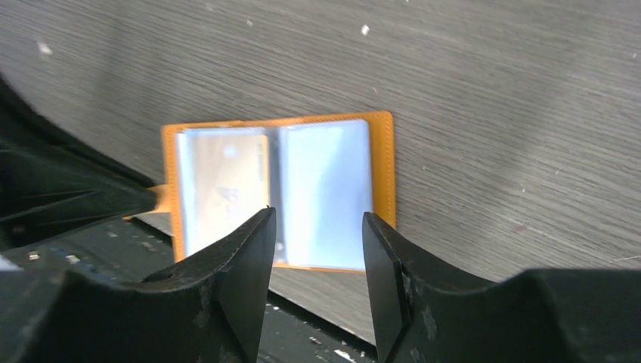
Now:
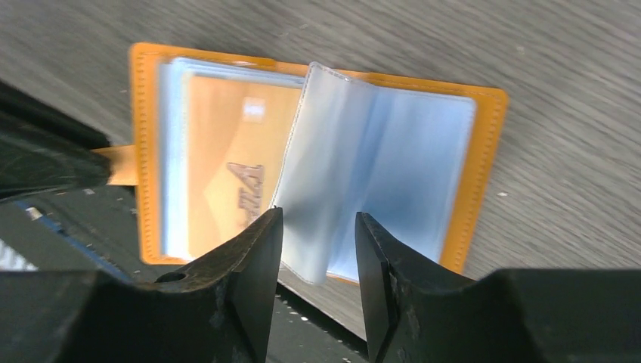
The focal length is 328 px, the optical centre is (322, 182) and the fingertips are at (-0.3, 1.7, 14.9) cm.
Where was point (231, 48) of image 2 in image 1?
[205, 118]
